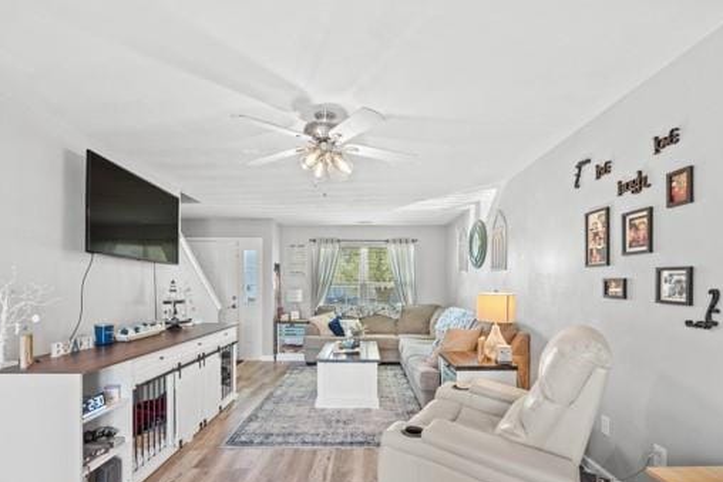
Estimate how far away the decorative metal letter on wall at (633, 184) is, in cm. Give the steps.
Endpoints: (616, 193), (648, 177)
True size ~ 20.3 cm
Size in pixels = sqrt((648 - 616)**2 + (193 - 177)**2) = 36 px
Focal length ~ 430 px
Distance from the camera = focal length * true size / size in pixels = 430 * 20.3 / 36 = 242.5 cm
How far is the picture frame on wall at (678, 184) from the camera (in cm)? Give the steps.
Endpoints: (679, 168), (679, 206)
True size ~ 18.5 cm
Size in pixels = 206 - 168 = 38 px
Distance from the camera = focal length * true size / size in pixels = 430 * 18.5 / 38 = 209.3 cm
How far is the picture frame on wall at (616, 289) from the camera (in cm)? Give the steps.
Endpoints: (602, 288), (627, 288)
True size ~ 15.1 cm
Size in pixels = 627 - 602 = 25 px
Distance from the camera = focal length * true size / size in pixels = 430 * 15.1 / 25 = 259.7 cm
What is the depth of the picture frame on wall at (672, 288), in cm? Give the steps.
Endpoints: (674, 266), (674, 305)
True size ~ 19.2 cm
Size in pixels = 305 - 266 = 39 px
Distance from the camera = focal length * true size / size in pixels = 430 * 19.2 / 39 = 211.7 cm
